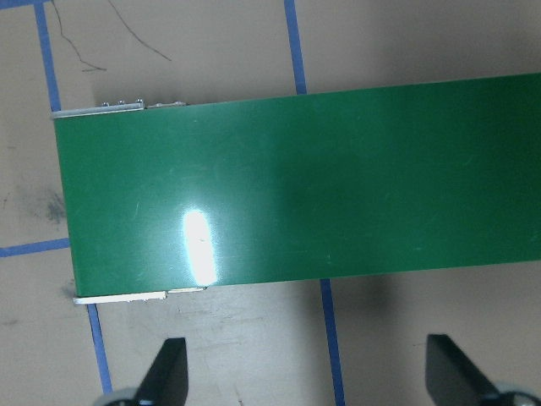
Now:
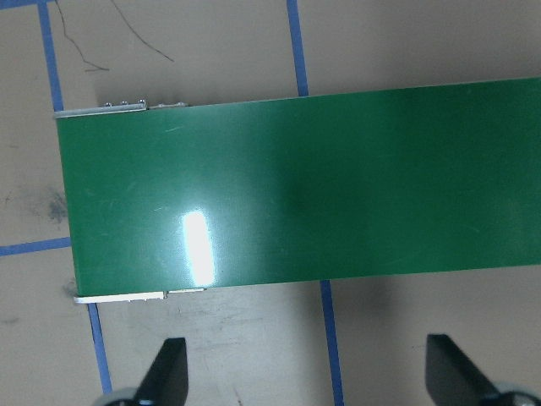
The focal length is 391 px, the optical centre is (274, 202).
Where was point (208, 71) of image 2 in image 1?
[206, 70]
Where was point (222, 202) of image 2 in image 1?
[221, 201]
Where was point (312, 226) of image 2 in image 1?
[311, 224]
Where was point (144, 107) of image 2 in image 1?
[141, 107]
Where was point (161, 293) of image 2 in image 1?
[160, 293]
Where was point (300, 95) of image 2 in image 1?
[298, 93]
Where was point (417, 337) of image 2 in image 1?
[417, 336]
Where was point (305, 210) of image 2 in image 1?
[304, 208]
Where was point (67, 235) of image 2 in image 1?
[66, 236]
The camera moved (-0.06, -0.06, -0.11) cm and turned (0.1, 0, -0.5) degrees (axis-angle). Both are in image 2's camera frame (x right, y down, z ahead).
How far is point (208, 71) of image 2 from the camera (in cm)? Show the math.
Match in image 1: (206, 70)
Lens distortion: small
With the camera's turn undone = (206, 70) rotated by (-0.1, 0, 0.5) degrees = (207, 70)
Shift in x = 207 - 208 = -1 px, too small to triangulate
Estimated depth ~ 38.4 cm
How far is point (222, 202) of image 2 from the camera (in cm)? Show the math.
Match in image 1: (221, 201)
Lens distortion: small
With the camera's turn undone = (221, 201) rotated by (-0.1, 0, 0.5) degrees = (221, 201)
Shift in x = 221 - 222 = -1 px, too small to triangulate
Estimated depth ~ 33.1 cm
